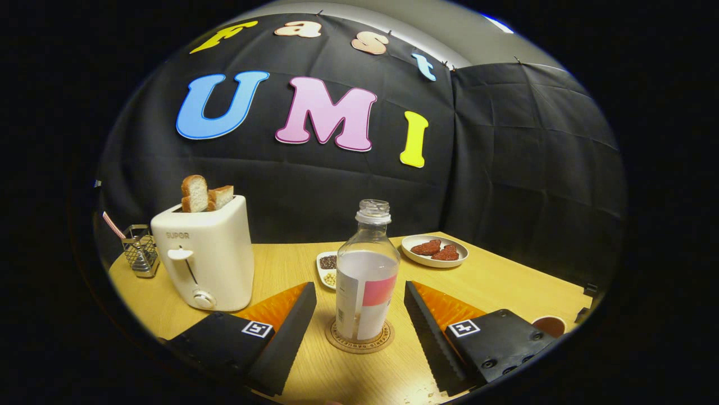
### Work out how far the round cork coaster at (363, 347) is from the surface at (467, 121).
Measured point to point, the round cork coaster at (363, 347) and the surface at (467, 121) are 1.324 m apart.

### Work out how far the surface at (292, 274) is from the surface at (353, 117).
Measured point to point, the surface at (292, 274) and the surface at (353, 117) are 0.593 m apart.

### Work out how far the surface at (236, 120) is from the surface at (386, 138).
Measured point to point, the surface at (236, 120) and the surface at (386, 138) are 0.551 m apart.

